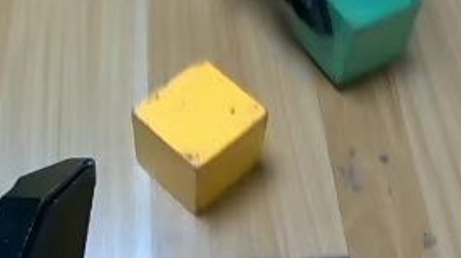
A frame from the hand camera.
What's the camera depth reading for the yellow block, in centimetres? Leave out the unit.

25.8

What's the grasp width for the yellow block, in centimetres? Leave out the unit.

5.2

